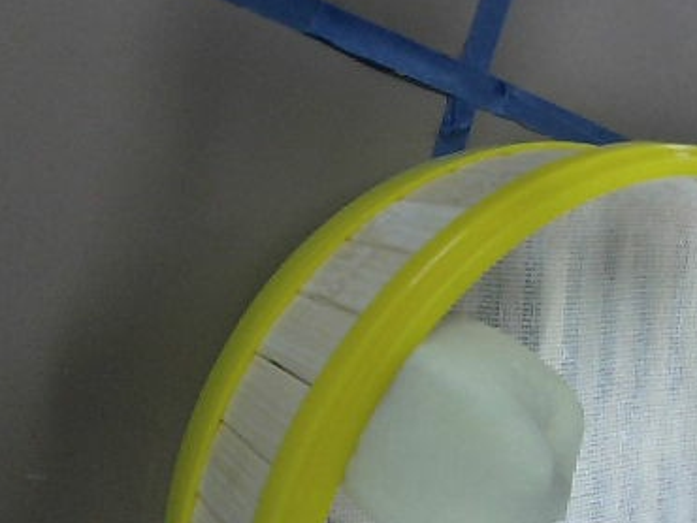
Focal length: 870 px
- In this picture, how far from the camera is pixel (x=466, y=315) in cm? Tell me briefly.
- Depth: 23 cm.
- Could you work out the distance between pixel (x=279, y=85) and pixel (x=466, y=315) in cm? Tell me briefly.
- Approximately 8 cm.
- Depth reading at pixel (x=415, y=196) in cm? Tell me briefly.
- Depth: 22 cm.
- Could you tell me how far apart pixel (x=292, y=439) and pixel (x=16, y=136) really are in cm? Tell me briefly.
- About 9 cm.
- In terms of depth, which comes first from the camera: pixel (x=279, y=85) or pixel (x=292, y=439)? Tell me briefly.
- It looks like pixel (x=292, y=439) is nearer.
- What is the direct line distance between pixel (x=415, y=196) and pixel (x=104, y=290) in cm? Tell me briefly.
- Roughly 8 cm in a straight line.
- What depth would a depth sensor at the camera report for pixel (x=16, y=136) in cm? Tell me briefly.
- Around 19 cm.
